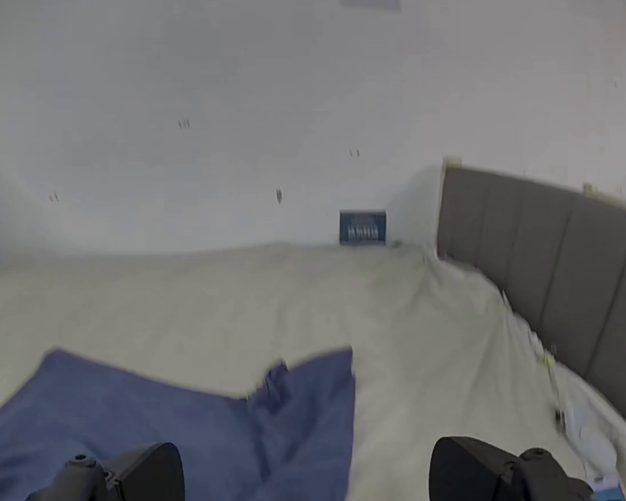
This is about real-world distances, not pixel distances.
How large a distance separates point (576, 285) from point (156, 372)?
75.0 cm

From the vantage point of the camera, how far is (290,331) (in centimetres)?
61.3

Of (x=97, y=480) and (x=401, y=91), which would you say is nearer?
(x=97, y=480)

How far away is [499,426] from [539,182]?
516 millimetres

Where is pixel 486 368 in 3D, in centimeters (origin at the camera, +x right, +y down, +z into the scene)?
(29.1, 18.8, 46.7)

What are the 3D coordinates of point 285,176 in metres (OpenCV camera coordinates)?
(-0.099, -0.270, 1.171)

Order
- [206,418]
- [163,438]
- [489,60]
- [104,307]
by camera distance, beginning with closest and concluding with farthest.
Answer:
1. [163,438]
2. [206,418]
3. [104,307]
4. [489,60]

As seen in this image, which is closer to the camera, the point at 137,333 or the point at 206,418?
the point at 206,418

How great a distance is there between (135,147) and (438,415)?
1.27m

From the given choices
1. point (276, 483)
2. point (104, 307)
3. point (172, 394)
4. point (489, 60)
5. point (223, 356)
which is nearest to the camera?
point (276, 483)

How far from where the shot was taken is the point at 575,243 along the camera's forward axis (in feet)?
1.51

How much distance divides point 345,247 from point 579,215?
782 millimetres

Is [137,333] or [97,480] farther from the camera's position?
[137,333]

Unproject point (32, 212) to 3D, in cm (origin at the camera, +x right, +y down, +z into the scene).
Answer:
(-125.6, -22.2, 111.4)

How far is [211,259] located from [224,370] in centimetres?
58.4

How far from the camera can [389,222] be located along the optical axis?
1240 mm

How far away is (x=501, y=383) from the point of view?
17.05 inches

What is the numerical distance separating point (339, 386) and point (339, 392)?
0.035ft

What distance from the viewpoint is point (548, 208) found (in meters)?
0.55

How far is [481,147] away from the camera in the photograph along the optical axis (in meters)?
1.17

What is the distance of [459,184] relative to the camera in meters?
0.97

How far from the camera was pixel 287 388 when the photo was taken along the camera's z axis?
0.42m

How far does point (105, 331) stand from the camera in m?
0.59
